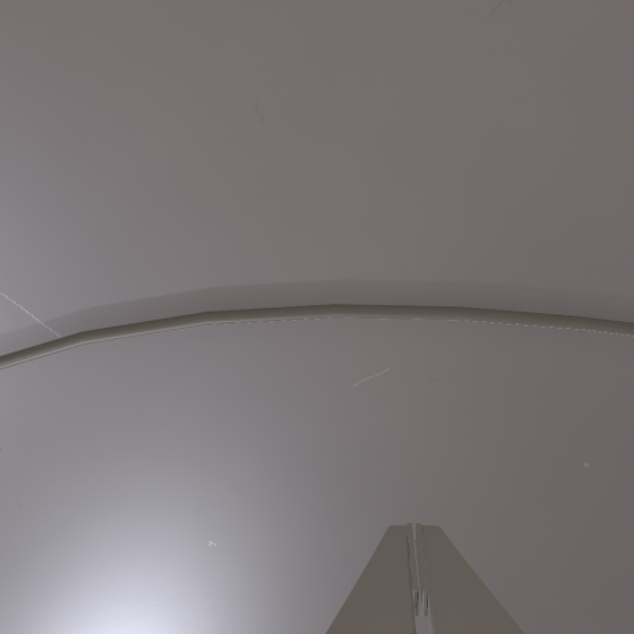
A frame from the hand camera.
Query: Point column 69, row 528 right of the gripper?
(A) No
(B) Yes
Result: (A)
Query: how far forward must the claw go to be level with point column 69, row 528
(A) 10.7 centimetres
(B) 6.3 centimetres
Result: (B)
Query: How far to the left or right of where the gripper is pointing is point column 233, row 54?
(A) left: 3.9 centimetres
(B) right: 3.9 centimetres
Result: (A)
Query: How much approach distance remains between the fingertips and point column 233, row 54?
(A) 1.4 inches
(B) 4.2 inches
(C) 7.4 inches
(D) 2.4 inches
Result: (D)
